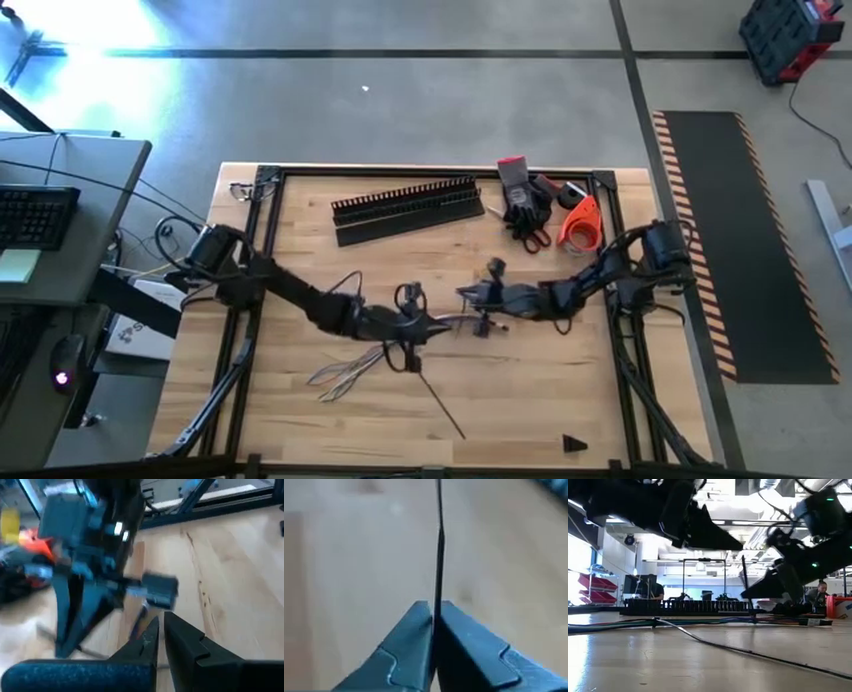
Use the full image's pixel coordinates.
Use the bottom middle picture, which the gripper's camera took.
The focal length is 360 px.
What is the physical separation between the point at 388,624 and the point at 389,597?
0.052ft

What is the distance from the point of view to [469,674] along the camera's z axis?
7.2 cm

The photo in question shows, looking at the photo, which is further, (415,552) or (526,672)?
(415,552)

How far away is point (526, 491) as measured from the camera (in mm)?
289

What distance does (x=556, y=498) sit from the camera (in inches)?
11.61

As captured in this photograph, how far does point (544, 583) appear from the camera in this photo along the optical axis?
218mm

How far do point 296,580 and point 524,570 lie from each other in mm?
132

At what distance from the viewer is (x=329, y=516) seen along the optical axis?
205mm

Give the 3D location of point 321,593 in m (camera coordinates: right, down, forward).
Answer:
(-0.049, 0.004, 0.168)

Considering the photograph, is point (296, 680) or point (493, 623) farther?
point (493, 623)

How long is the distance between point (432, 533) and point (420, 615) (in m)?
0.134

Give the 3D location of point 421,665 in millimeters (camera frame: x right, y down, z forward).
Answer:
(-1, 15, 67)

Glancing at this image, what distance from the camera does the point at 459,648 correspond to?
0.078 meters

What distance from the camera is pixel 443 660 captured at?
91 millimetres

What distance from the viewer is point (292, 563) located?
0.573 ft

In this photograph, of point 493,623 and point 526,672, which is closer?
point 526,672

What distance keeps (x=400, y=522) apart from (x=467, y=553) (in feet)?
0.149
